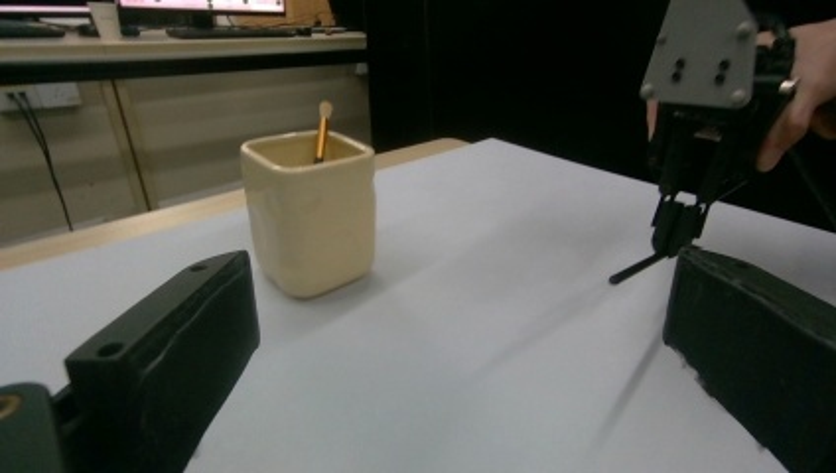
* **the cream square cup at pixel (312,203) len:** 137mm
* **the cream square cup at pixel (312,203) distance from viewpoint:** 296mm
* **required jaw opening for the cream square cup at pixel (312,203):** 97mm
